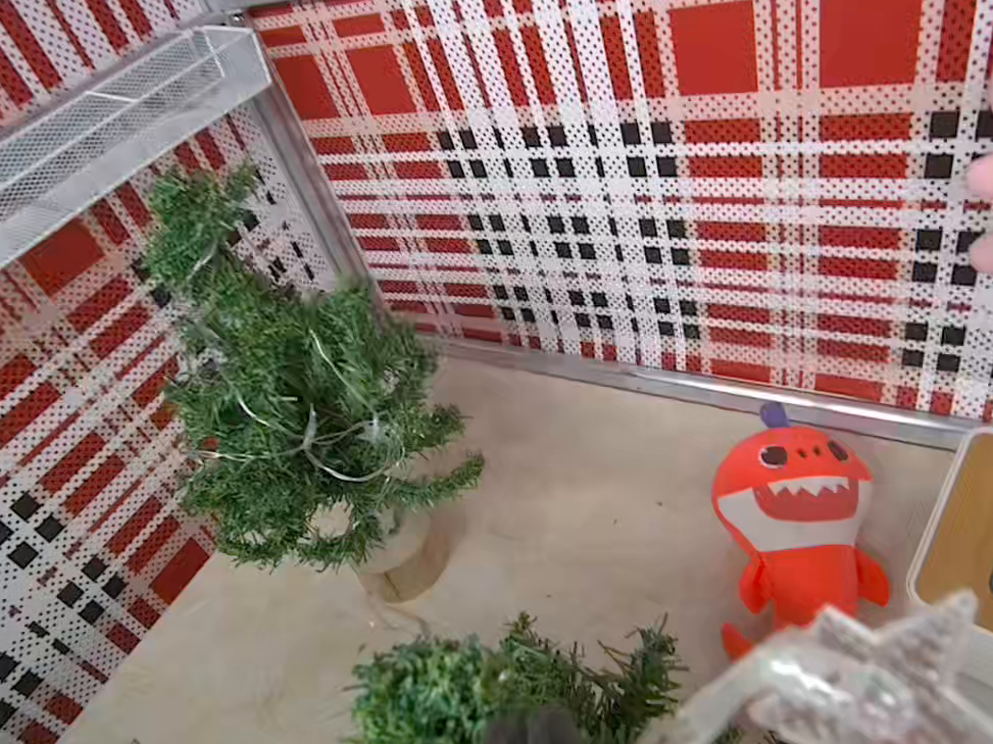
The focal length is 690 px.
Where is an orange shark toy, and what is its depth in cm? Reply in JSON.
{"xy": [790, 486], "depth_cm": 55.0}
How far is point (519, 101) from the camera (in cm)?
68.5
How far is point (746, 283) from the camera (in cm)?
71.4
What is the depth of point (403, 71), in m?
0.722
